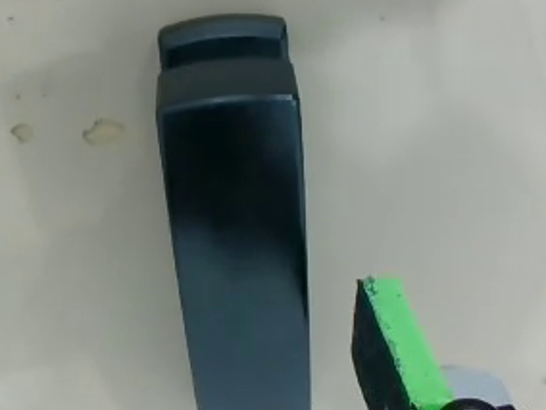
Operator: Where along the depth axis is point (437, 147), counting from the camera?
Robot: 18.9 centimetres
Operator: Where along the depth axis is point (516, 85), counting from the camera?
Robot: 18.5 centimetres
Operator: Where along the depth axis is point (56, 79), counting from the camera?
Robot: 17.4 centimetres
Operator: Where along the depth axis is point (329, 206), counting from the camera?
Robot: 19.2 centimetres
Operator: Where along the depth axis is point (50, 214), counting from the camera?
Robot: 18.6 centimetres
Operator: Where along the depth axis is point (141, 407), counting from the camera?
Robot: 20.9 centimetres
